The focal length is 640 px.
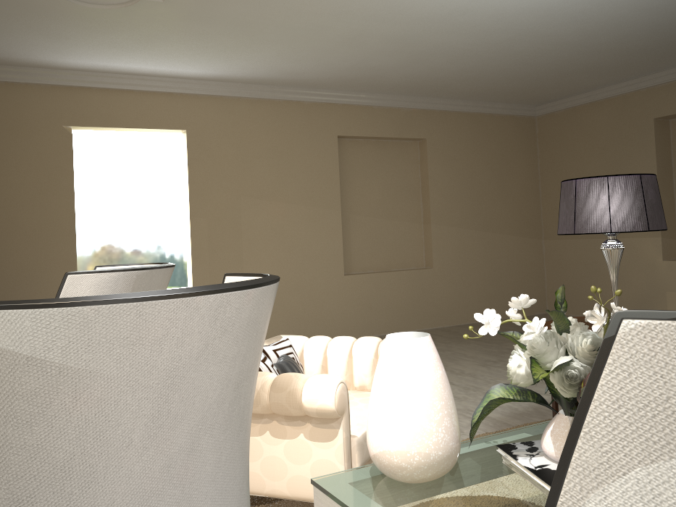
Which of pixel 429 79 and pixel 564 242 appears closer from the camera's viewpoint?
pixel 429 79

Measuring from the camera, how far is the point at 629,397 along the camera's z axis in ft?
0.98

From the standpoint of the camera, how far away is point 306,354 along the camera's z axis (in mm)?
2751

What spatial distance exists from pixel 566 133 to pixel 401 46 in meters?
2.96

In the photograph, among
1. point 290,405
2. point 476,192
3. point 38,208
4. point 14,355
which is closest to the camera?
point 14,355

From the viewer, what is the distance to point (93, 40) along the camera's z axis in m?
4.25

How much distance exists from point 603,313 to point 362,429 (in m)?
0.89

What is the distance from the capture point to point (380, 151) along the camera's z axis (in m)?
6.45

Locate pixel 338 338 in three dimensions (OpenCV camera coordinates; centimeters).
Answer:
(0, 36, 274)

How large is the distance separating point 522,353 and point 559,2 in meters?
2.97

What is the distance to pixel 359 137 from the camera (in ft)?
20.6

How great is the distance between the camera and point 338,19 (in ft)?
13.3

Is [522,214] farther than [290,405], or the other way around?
[522,214]

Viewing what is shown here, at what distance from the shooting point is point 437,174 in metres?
6.60

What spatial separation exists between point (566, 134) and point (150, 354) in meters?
6.95

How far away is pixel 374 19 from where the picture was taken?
406 centimetres

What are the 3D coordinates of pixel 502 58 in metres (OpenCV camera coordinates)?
(1.34, -1.59, 5.12)

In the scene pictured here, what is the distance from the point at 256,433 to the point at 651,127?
530cm

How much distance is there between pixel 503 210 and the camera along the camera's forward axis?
700 centimetres

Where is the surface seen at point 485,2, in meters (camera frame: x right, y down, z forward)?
(0.91, -1.54, 3.84)

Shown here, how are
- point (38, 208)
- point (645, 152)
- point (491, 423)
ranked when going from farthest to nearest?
point (645, 152)
point (38, 208)
point (491, 423)

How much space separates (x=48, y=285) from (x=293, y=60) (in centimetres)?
255

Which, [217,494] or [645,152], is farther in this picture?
[645,152]
